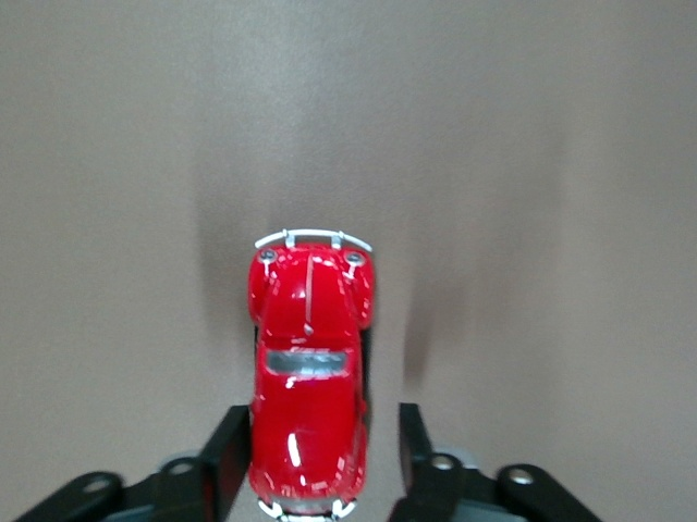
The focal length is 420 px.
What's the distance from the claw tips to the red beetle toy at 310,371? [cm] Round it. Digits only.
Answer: 4
